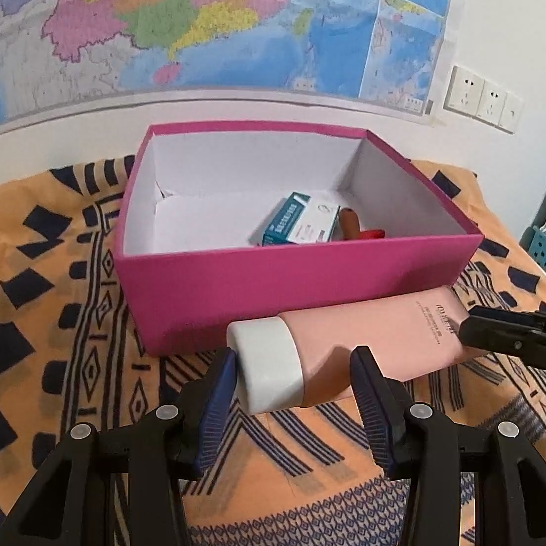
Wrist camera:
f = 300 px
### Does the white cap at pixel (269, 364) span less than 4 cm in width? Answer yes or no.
yes

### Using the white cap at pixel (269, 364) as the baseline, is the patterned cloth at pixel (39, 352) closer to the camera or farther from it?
farther

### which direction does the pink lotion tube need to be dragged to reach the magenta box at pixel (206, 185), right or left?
left

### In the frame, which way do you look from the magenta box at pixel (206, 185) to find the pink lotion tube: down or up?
down

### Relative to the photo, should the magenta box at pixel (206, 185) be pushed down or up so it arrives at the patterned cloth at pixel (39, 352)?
down

